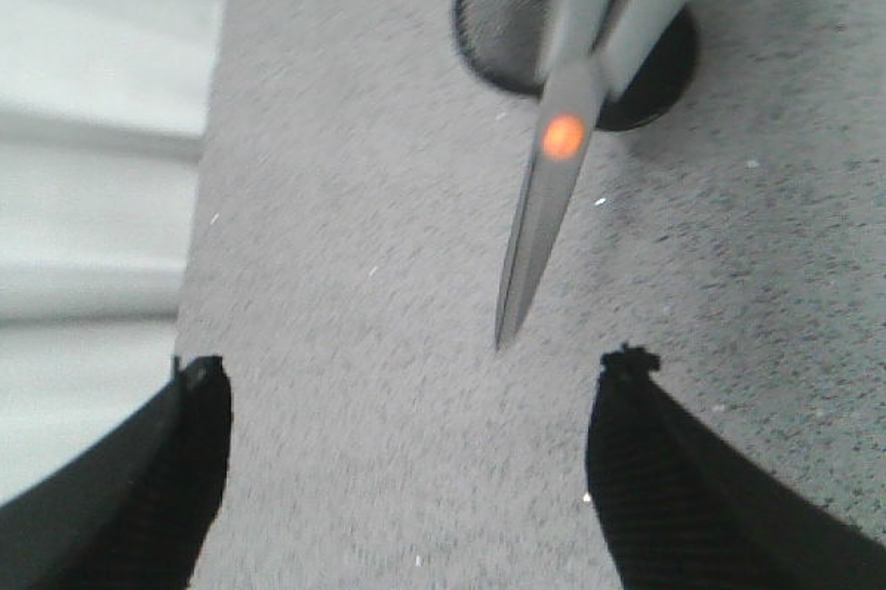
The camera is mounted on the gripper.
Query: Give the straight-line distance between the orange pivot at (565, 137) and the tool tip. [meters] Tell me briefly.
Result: The orange pivot at (565, 137) lies roughly 0.112 m from the fingertips.
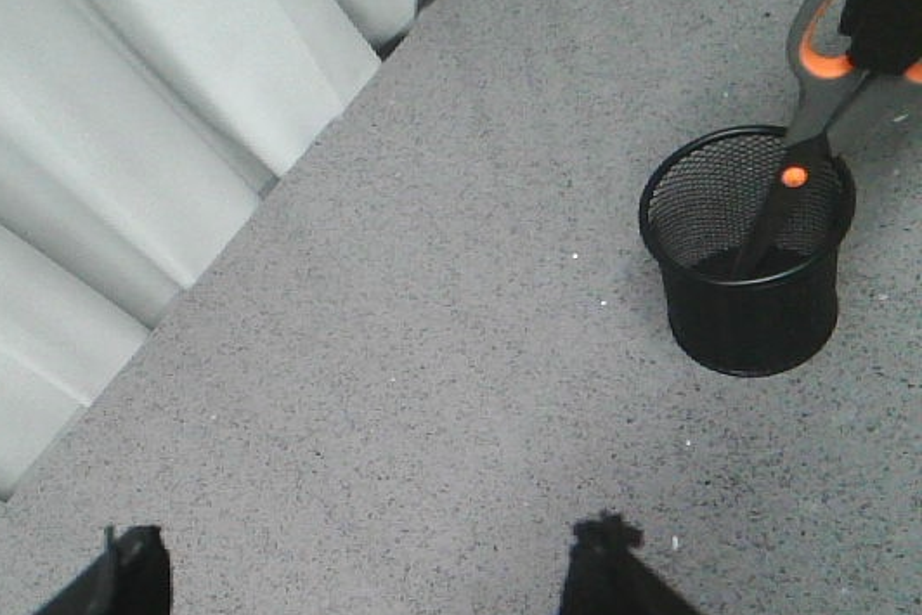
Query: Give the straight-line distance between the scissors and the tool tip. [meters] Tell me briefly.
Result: The scissors lies roughly 0.327 m from the fingertips.
